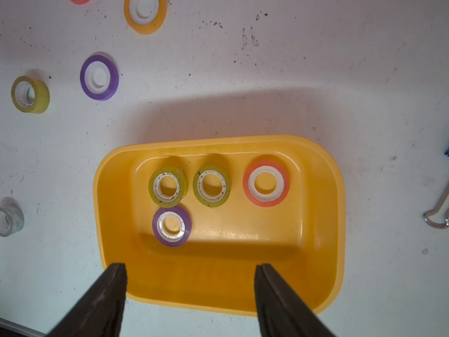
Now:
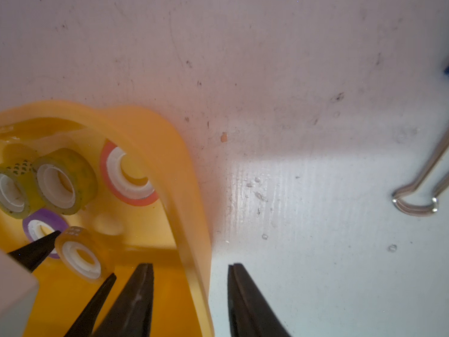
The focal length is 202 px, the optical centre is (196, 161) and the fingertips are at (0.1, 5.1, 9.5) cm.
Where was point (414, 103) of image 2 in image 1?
[431, 166]
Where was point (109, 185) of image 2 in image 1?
[246, 190]
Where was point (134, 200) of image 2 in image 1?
[261, 202]
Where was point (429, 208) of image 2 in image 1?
[444, 224]
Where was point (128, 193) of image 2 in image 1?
[257, 197]
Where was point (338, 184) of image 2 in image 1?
[393, 206]
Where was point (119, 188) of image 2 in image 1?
[252, 193]
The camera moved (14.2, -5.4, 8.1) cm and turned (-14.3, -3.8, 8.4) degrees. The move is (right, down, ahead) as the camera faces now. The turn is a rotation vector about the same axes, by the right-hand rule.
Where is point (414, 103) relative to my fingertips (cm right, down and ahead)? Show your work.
Match in image 1: (431, 166)
Lens distortion: small
Corrected for the turn = (431, 166) rotated by (14.3, 3.8, -8.4) degrees = (473, 72)
Disparity in x = 473 - 414 = 59 px
Pixels from centre = 473 - 196 = 277 px
Depth = (focal length * move right - pixels from centre * move ahead) / disparity = (202 * 14.2 - 277 * 8.1) / 59 = (2868.4 - 2243.7) / 59 = 624.7 / 59 = 10.6 cm
Right of the camera ~ 11.5 cm
Down from the camera ~ -2.9 cm
From the fingertips = (right, down, depth) - fingertips = (11.5, -2.9, 10.6) - (0.1, 5.1, 9.5) = (11.4, -8.0, 1.1) cm
Is that point where the fingertips would close? no
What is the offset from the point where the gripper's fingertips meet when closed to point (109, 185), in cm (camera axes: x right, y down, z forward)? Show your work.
Match in image 1: (246, 190)
Lens distortion: small
Corrected for the turn = (246, 190) rotated by (14.3, 3.8, -8.4) degrees = (261, 131)
Disparity in x = 261 - 109 = 152 px
Pixels from centre = 261 - 196 = 65 px
Depth = (focal length * move right - pixels from centre * move ahead) / disparity = (202 * 14.2 - 65 * 8.1) / 152 = (2868.4 - 526.5) / 152 = 2341.9 / 152 = 15.4 cm
Right of the camera = (x - centre x) * depth / focal length = (109 - 196) * 15.4 / 202 = -6.6 cm
Down from the camera = (y - centre y) * depth / focal length = (185 - 161) * 15.4 / 202 = 1.8 cm
From the fingertips = (right, down, depth) - fingertips = (-6.6, 1.8, 15.4) - (0.1, 5.1, 9.5) = (-6.7, -3.3, 5.9) cm
Is that point where the fingertips would close? no
